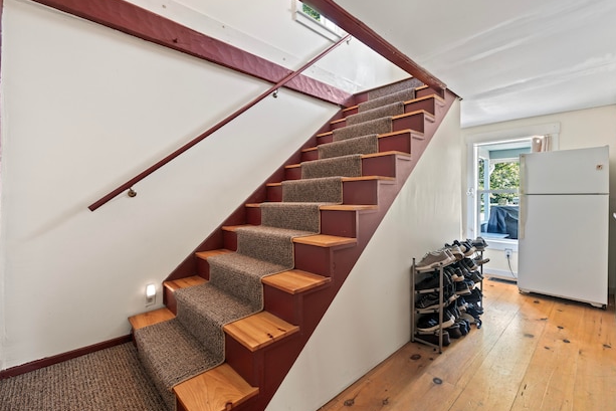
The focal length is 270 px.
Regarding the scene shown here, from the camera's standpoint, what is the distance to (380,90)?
303 centimetres

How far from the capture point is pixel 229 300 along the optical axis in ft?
5.15

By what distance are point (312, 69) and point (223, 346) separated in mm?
2623

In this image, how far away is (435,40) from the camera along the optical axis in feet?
5.60

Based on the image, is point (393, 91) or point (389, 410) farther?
point (393, 91)

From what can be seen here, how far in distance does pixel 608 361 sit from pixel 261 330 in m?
2.31

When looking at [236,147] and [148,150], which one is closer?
[148,150]

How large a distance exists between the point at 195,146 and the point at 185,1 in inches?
41.6

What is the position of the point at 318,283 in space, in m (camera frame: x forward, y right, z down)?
(1.32, 0.05, 0.38)

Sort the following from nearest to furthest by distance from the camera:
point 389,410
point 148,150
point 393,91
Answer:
point 389,410, point 148,150, point 393,91

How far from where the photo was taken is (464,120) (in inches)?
143

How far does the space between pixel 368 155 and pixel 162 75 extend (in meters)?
1.54

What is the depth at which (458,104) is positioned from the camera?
105 inches

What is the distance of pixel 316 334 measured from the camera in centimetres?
137

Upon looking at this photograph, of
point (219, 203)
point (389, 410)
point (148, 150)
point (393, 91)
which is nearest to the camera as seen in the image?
point (389, 410)

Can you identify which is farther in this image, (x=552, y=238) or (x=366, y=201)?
(x=552, y=238)

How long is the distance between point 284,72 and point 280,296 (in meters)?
2.12

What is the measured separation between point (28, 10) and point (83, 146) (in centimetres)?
73

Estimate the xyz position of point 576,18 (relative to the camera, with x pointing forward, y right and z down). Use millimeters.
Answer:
(1501, 1469, -1024)

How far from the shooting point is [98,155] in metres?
1.64

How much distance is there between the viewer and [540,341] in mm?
2085

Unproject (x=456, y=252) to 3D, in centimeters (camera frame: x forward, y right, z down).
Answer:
(211, 114, 36)

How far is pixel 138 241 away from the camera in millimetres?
1801
